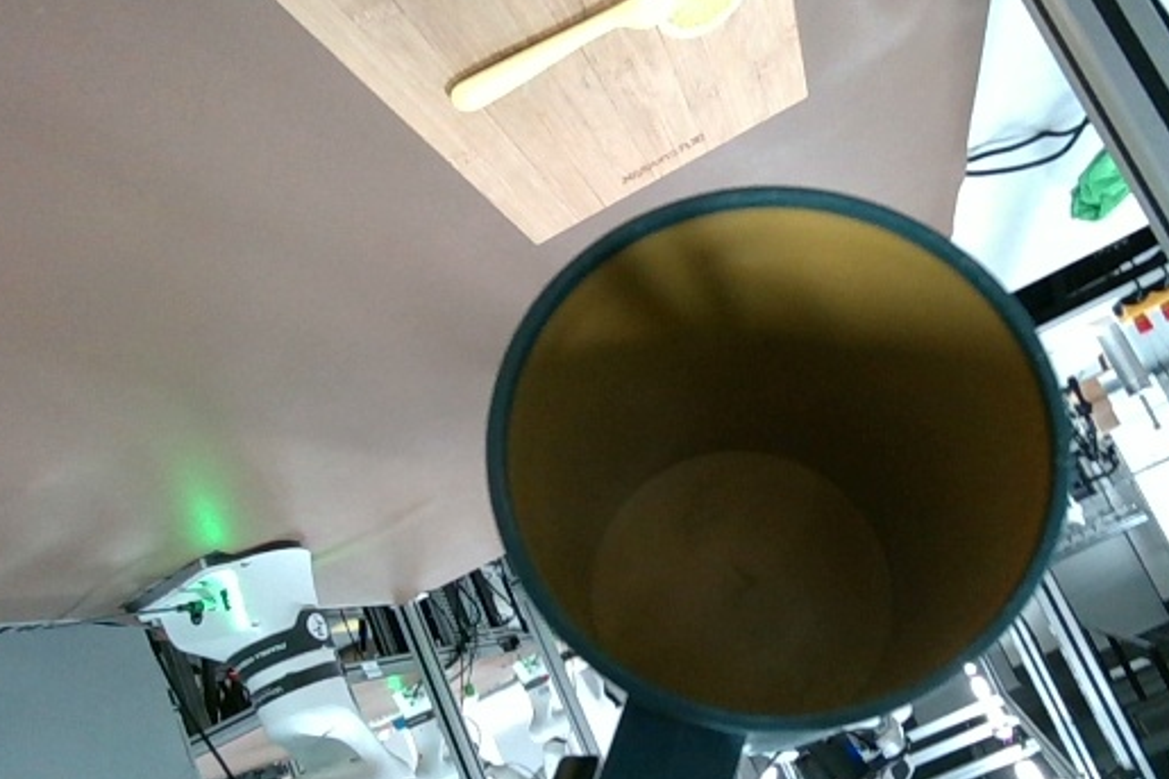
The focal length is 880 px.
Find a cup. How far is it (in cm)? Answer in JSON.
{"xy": [775, 430], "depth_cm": 18.1}
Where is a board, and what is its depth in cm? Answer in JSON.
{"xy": [586, 123], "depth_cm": 58.1}
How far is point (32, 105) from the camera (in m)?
0.410
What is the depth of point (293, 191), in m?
0.539
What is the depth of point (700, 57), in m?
0.565
